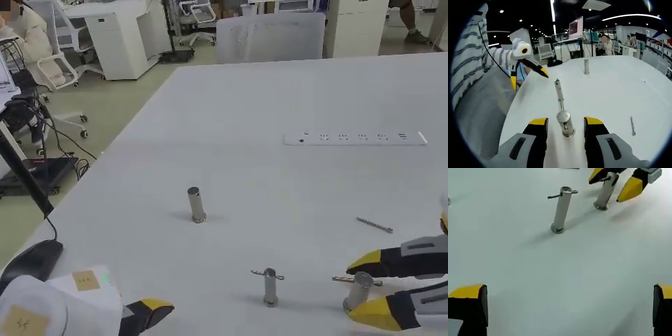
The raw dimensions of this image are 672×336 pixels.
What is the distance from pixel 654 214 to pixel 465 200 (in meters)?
0.36

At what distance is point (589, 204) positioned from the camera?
0.873 ft

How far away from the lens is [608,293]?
171 mm

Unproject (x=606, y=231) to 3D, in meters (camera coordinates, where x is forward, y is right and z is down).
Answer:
(0.230, 0.069, -0.028)

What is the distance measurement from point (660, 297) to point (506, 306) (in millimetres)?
130

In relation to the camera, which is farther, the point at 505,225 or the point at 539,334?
the point at 505,225

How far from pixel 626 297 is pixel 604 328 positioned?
0.152 ft

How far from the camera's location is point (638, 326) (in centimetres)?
15.0

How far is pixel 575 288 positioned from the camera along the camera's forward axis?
170 millimetres

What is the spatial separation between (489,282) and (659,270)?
0.22 metres

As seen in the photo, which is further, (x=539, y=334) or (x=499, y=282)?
(x=499, y=282)

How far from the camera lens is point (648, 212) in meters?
0.29

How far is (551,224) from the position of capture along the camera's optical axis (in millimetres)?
211

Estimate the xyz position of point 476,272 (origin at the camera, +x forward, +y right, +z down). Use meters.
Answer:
(0.156, -0.089, 0.026)

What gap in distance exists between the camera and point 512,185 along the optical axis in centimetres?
25.9

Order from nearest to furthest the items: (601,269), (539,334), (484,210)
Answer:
(539,334), (601,269), (484,210)

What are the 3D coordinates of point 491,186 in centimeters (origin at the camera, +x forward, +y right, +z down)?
(24.7, -12.2, -10.9)

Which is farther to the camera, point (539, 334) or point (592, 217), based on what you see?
point (592, 217)

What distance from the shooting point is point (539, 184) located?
0.28 m

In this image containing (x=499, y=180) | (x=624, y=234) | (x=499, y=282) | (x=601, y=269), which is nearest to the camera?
(x=499, y=282)

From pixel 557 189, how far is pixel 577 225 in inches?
3.69

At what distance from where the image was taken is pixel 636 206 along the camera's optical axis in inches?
11.51

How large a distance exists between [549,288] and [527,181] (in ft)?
0.68
